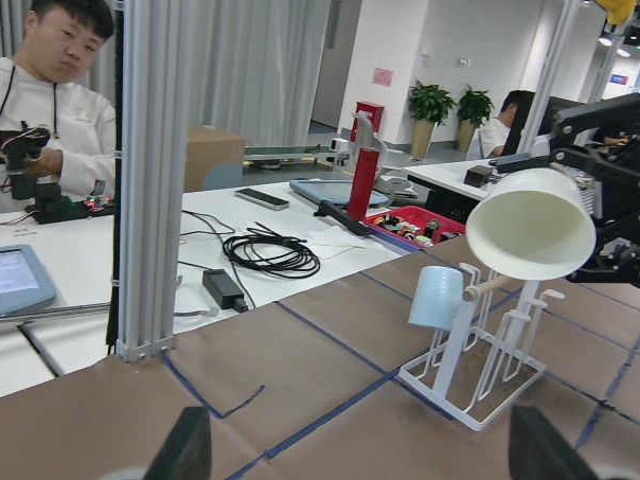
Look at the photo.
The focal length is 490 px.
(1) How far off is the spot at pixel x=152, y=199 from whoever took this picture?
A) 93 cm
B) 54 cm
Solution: B) 54 cm
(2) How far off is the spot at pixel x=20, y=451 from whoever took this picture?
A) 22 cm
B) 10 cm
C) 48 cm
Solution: C) 48 cm
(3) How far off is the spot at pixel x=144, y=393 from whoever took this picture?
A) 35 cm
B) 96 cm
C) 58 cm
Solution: C) 58 cm
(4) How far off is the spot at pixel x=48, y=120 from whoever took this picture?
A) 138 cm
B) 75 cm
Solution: A) 138 cm
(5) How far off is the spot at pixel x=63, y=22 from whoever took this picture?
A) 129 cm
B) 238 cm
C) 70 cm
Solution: A) 129 cm
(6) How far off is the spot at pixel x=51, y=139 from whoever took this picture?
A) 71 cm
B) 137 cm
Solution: B) 137 cm
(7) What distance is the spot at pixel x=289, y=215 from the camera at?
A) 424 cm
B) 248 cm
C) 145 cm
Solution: C) 145 cm
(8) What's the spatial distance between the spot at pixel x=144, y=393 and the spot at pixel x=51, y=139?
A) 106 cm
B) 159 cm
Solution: A) 106 cm
